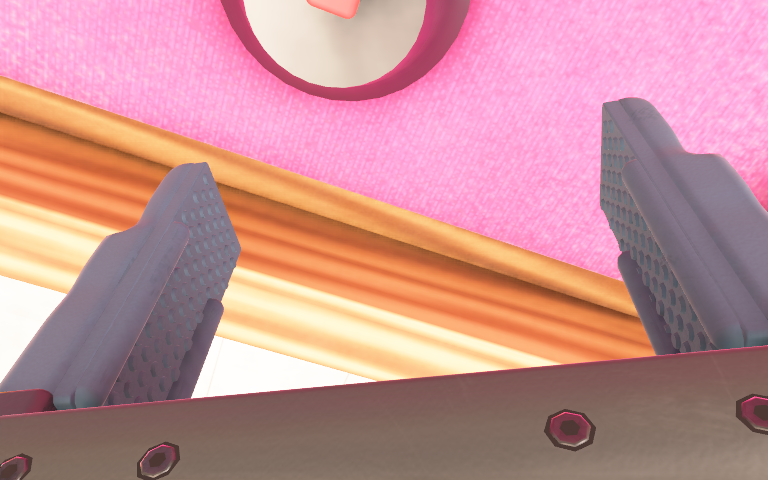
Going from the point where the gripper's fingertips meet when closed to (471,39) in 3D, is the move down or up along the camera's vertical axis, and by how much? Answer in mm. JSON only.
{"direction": "up", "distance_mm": 76}

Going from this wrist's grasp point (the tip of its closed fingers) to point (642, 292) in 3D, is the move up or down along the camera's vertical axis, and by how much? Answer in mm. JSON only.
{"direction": "down", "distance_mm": 25}

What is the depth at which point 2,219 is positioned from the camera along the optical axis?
0.28m

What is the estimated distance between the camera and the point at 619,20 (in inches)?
10.55

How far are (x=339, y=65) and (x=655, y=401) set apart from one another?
0.20m

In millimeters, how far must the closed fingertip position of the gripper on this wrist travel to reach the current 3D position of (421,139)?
158

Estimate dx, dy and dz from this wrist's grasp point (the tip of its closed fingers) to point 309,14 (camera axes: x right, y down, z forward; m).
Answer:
(-0.033, -0.070, 0.075)

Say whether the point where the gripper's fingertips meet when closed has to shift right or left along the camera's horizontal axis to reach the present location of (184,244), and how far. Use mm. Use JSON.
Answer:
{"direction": "left", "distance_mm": 47}

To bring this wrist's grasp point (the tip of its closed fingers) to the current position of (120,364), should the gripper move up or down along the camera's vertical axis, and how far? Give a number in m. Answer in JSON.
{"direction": "down", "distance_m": 0.035}

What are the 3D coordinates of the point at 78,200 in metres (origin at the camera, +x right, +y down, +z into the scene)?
(-0.144, -0.019, 0.286)

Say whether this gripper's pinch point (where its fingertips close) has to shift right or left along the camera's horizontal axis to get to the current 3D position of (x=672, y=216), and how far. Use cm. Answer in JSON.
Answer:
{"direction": "right", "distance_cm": 4.2}

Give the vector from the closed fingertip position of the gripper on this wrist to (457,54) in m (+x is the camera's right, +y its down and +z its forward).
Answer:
(0.029, -0.071, 0.127)

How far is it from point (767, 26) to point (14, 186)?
1.131 feet

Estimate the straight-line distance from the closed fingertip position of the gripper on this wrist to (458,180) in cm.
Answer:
17.0

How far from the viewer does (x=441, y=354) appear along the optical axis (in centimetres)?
31.5

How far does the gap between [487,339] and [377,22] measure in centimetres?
16.6

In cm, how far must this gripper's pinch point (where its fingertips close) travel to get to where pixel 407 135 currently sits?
15.7

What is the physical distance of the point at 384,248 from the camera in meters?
0.34

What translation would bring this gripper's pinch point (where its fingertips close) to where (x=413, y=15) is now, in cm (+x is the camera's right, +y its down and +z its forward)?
(0.6, -6.9, 7.3)

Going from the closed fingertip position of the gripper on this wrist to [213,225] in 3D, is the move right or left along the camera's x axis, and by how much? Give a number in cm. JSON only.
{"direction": "left", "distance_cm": 4.7}
